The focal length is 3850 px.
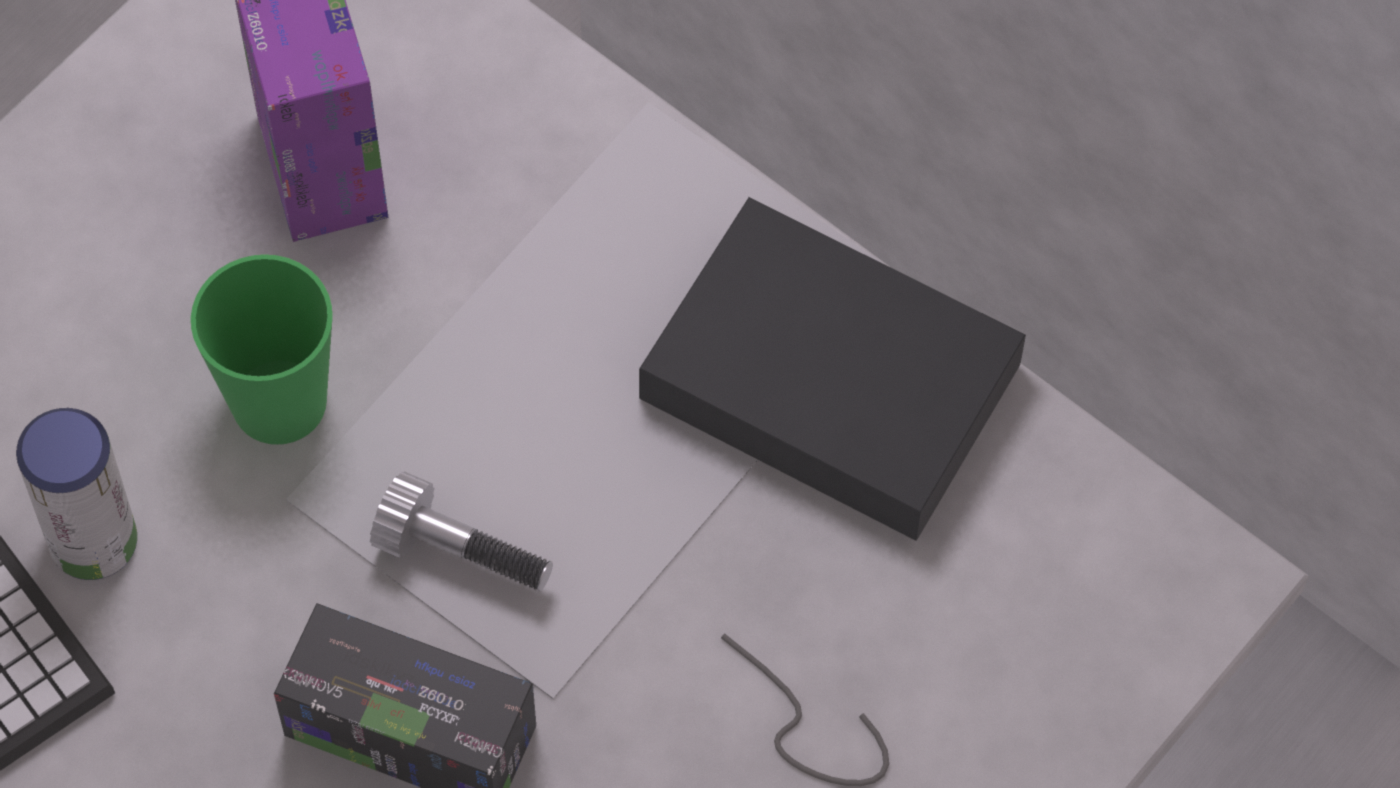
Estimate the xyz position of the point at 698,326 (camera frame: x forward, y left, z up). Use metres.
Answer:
(2.312, 0.001, 0.041)

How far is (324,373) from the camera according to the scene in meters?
2.272

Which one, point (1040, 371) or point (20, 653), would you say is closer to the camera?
point (20, 653)

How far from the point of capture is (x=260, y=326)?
2.311m

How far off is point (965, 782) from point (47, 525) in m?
0.551

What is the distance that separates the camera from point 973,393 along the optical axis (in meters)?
2.294

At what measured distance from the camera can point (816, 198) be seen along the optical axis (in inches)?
121.01

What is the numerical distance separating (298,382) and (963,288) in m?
0.888

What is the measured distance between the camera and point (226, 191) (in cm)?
240.1

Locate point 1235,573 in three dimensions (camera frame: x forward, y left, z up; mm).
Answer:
(2293, -319, -107)

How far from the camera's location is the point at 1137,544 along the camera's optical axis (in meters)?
2.301

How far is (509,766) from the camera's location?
86.86 inches

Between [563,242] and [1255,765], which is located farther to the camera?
[1255,765]

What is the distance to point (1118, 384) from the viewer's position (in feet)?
9.655

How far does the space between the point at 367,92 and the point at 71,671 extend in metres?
0.379

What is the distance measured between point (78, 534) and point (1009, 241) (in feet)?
3.000

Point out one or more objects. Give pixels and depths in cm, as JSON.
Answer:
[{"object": "can", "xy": [77, 493], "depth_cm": 217.3}]

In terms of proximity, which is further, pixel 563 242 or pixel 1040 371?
pixel 1040 371
